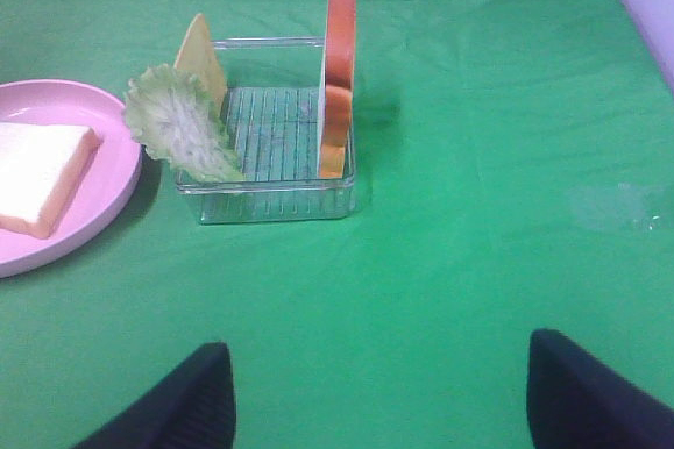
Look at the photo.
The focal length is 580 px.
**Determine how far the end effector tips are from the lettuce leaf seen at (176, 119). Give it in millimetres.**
379 millimetres

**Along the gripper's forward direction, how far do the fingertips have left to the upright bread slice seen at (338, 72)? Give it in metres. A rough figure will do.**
0.32 metres

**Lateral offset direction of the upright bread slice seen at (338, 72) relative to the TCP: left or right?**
left

